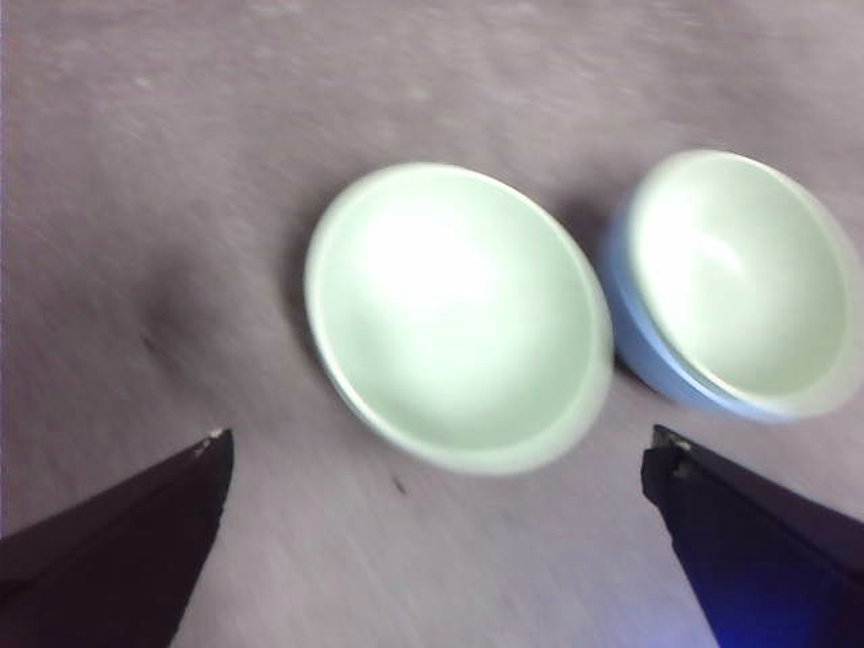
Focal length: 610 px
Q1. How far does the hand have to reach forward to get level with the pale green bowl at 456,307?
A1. 18.4 cm

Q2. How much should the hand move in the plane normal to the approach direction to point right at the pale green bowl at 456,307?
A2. right 0.8 cm, then down 3.0 cm

